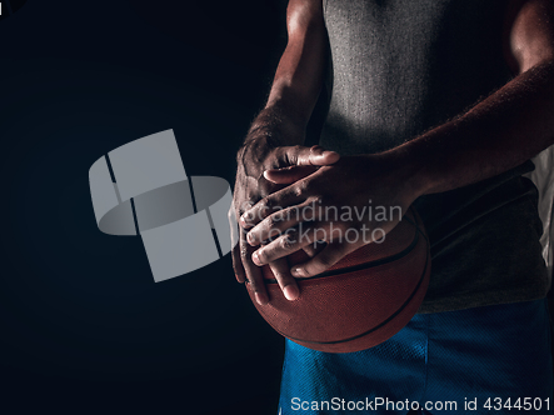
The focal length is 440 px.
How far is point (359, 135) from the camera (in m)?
0.73
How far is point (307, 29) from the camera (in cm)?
81.4
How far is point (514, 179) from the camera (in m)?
0.68
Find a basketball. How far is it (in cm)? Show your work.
Location: (355, 293)
Endpoints: (278, 331), (429, 256)
Span in the image = √((429 - 278)² + (331 - 256)²) = 169 px
Physical span ≈ 21.7 cm
Depth = focal length × physical span / span in the image = 440 × 21.7 / 169 = 56.5 cm
